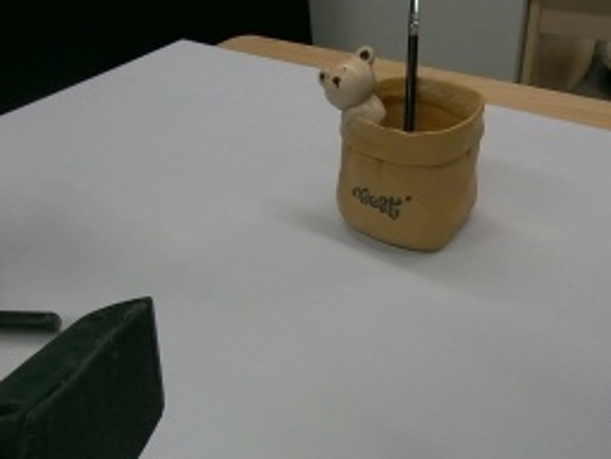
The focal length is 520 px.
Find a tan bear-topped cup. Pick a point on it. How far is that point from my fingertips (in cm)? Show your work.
Where the fingertips would meet: pixel (380, 316), depth ≈ 11.2 cm
Tan bear-topped cup: pixel (406, 178), depth ≈ 27.2 cm
Ahead = object depth - fingertip depth = 27.2 - 11.2 = 16.0 cm
Right of the fingertips ≈ 2.6 cm
Down from the fingertips ≈ -6.3 cm
Distance = √(ahead² + right² + down²) = √(16.0² + 2.6² + (-6.3)²) = 17.4 cm
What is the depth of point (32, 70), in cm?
107.5
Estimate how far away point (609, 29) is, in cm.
127.8
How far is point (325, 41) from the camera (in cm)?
174.4
